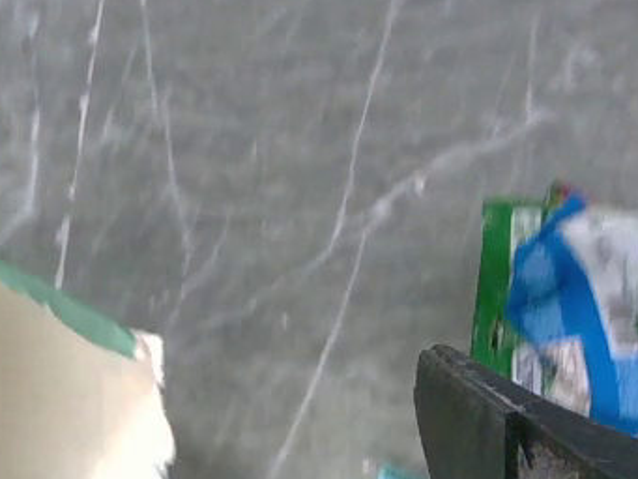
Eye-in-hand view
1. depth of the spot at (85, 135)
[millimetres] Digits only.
571
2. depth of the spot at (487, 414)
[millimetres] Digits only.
112
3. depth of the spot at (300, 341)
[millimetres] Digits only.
488
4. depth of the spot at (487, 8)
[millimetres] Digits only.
622
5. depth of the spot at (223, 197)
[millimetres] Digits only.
541
